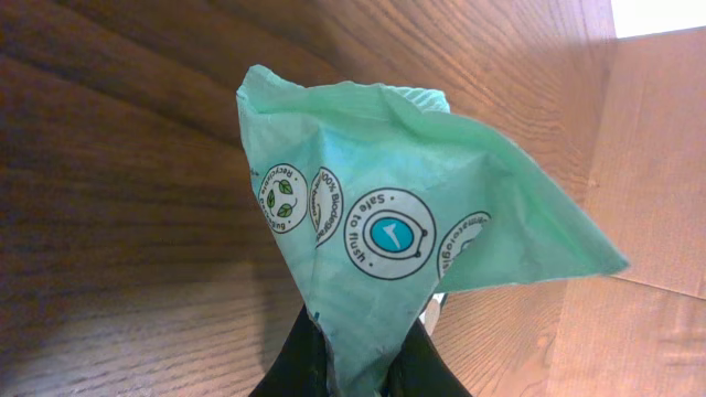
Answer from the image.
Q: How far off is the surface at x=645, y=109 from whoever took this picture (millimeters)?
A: I'd say 608 millimeters.
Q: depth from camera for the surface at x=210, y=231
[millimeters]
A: About 105 millimeters from the camera.
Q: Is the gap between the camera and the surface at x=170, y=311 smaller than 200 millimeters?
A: Yep
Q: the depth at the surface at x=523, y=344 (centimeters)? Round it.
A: Looks like 44 centimeters.
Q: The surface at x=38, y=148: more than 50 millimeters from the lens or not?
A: Yep
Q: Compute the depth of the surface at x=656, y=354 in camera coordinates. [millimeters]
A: Roughly 586 millimeters.
